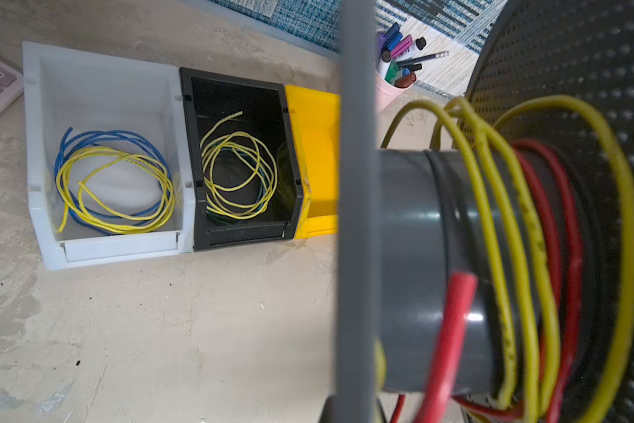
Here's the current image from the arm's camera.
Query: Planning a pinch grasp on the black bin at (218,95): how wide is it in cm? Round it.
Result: 12 centimeters
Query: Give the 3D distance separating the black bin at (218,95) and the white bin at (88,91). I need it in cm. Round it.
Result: 12 centimeters
